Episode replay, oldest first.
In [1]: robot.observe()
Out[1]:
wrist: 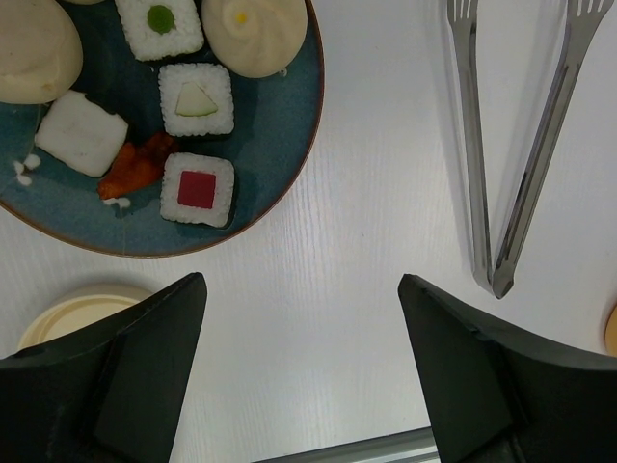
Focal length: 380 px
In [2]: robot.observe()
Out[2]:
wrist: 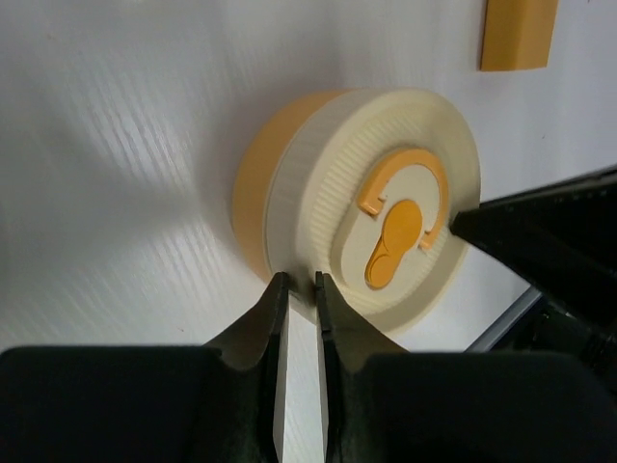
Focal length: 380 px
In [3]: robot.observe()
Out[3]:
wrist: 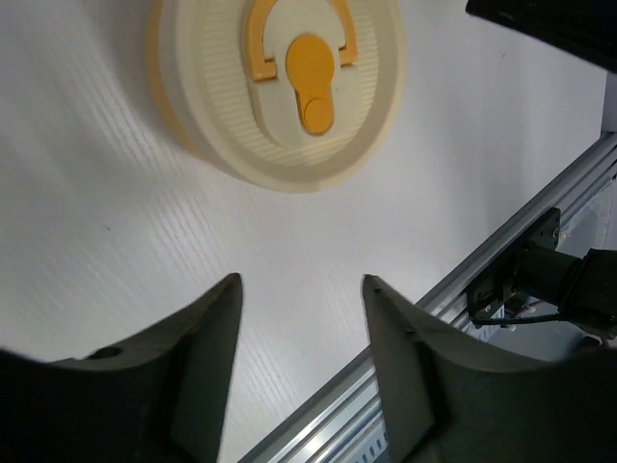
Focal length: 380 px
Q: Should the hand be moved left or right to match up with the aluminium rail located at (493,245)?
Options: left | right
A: right
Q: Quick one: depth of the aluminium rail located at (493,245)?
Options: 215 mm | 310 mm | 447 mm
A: 447 mm
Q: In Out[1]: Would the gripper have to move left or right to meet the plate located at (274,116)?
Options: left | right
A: left
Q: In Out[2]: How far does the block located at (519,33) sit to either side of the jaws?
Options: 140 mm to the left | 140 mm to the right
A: 140 mm to the right
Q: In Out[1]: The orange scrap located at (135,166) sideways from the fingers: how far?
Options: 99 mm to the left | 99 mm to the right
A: 99 mm to the left
